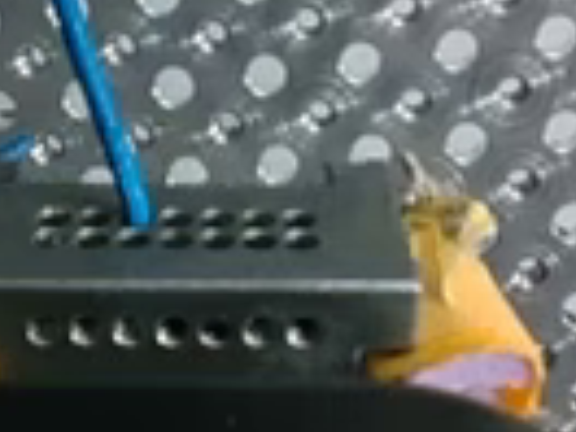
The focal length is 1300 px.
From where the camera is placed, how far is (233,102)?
0.281 metres

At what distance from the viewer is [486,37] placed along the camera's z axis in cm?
27.5

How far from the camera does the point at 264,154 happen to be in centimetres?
28.5

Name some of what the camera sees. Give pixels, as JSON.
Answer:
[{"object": "connector", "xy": [168, 264]}]

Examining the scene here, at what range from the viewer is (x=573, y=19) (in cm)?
27.3

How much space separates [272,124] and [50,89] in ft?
0.162

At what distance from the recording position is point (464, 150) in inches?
11.12

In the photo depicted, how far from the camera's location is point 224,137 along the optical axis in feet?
0.932

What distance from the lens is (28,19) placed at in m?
0.278

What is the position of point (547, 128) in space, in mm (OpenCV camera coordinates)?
(54, -18, 280)

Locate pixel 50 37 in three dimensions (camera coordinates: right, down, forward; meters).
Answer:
(-0.052, -0.039, 0.279)

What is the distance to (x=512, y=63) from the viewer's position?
0.906ft
